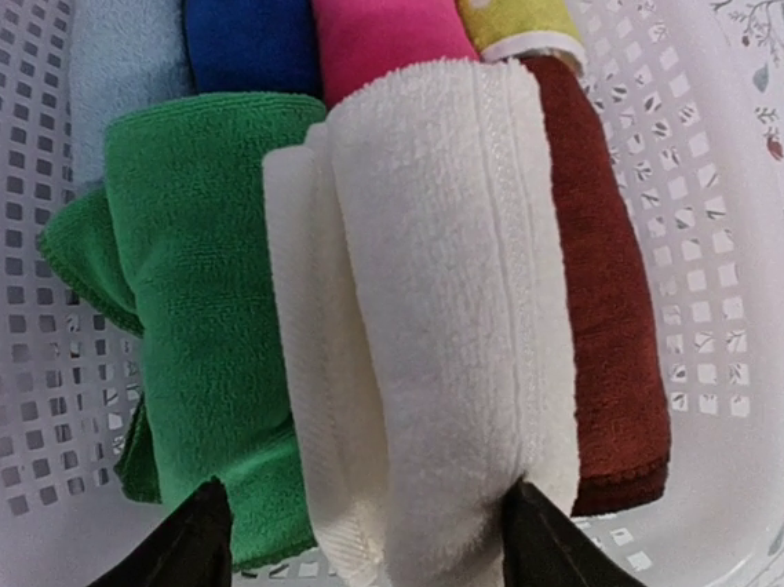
Looking from the gripper camera, is the bright green towel at 183,159 or the cream-white towel at 441,152 the one farther from the fingertips?
=> the bright green towel
left or right: which way does the white basket at 33,375 go to reach the bright green towel at 183,159?
=> right
Depth check: is the cream-white towel at 441,152 closer to or farther from the camera than the white basket at 33,375 is? Answer closer or farther.
=> closer
In the camera image, is the white basket at 33,375 up or down from the bright green towel at 183,159?
=> down
